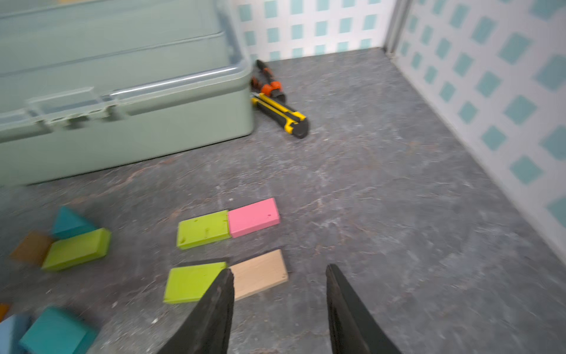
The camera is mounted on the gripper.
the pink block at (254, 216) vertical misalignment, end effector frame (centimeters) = 6.6 down
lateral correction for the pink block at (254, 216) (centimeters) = 3.1 left
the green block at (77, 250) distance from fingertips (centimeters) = 28.1
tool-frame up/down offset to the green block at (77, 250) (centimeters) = 9.6 down
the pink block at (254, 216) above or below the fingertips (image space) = above
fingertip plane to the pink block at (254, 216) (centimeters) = 13.0
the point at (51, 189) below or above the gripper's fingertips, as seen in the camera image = above
